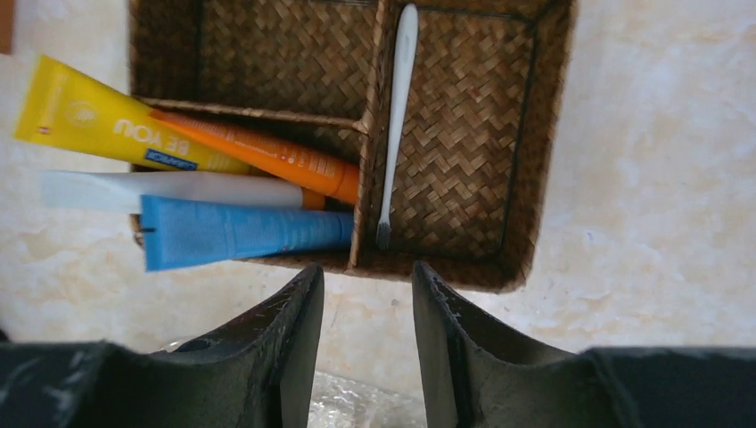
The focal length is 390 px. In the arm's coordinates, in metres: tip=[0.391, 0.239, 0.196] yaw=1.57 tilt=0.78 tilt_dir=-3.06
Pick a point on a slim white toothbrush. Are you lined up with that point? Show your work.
Slim white toothbrush: pixel (407, 21)
Going straight down, the gripper lands at: (388, 223)
Error right in the image ~ 0.015 m
Error up in the image ~ 0.151 m
Image right, in the arm's axes = (cos(yaw), sin(yaw)) = (cos(1.57), sin(1.57)) = (0.001, 1.000)
Image up, in the arm's axes = (-sin(yaw), cos(yaw)) = (-1.000, 0.001)
Move = error right * image right + error up * image up = 0.015 * (0.001, 1.000) + 0.151 * (-1.000, 0.001) = (-0.151, 0.015) m
Goal = tip + move = (0.391, 0.239) + (-0.151, 0.015) = (0.240, 0.254) m
Length of the move = sqrt((-0.151)**2 + 0.015**2) = 0.152 m
Lined up (within 0.02 m)? 0.152 >= 0.02, so no
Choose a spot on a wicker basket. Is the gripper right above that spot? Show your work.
Wicker basket: pixel (276, 64)
Going straight down, the gripper lands at: (388, 223)
Error right in the image ~ -0.089 m
Error up in the image ~ 0.126 m
Image right, in the arm's axes = (cos(yaw), sin(yaw)) = (cos(1.57), sin(1.57)) = (0.001, 1.000)
Image up, in the arm's axes = (-sin(yaw), cos(yaw)) = (-1.000, 0.001)
Move = error right * image right + error up * image up = -0.089 * (0.001, 1.000) + 0.126 * (-1.000, 0.001) = (-0.126, -0.089) m
Goal = tip + move = (0.391, 0.239) + (-0.126, -0.089) = (0.265, 0.150) m
Length of the move = sqrt((-0.126)**2 + (-0.089)**2) = 0.154 m
Lined up (within 0.02 m)? 0.154 >= 0.02, so no
